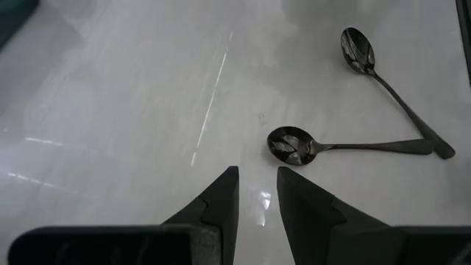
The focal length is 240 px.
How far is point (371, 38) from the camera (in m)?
0.290
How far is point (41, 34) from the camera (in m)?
0.276
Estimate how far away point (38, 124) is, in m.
0.238
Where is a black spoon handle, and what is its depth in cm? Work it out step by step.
Pixel: (419, 146)
Endpoints: (322, 146), (433, 146)
Apparent size = 433 - 322 = 111 px
Real size ≈ 11.6 cm
Distance from the camera = focal length * real size / apparent size = 240 * 11.6 / 111 = 25.1 cm
